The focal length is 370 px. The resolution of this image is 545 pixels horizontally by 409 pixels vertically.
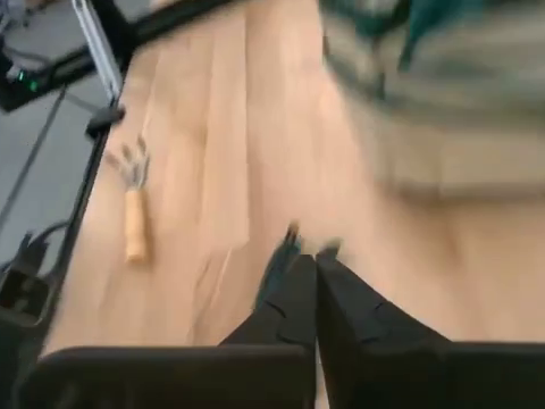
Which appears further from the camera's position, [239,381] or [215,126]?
[215,126]

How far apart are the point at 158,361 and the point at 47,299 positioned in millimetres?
351

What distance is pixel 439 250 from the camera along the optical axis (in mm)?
222

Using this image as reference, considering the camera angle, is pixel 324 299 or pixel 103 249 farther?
pixel 103 249

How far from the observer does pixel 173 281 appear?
292mm

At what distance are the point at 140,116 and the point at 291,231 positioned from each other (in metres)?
0.29

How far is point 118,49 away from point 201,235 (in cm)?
41.3

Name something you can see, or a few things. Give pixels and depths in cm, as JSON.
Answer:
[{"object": "rake", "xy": [133, 199], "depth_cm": 34.9}]

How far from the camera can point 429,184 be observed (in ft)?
0.76

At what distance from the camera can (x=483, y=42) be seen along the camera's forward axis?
0.442ft

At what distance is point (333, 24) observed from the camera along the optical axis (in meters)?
0.17

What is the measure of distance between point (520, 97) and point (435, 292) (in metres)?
0.11

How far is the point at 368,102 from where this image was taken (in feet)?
0.61

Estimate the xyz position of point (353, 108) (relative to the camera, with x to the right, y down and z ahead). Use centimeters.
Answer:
(4.5, -5.4, 20.4)

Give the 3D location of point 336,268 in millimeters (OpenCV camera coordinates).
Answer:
(16, 16, 93)

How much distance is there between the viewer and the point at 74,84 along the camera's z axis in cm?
62.0

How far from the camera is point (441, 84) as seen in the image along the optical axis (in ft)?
0.51

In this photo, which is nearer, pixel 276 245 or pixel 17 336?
pixel 276 245
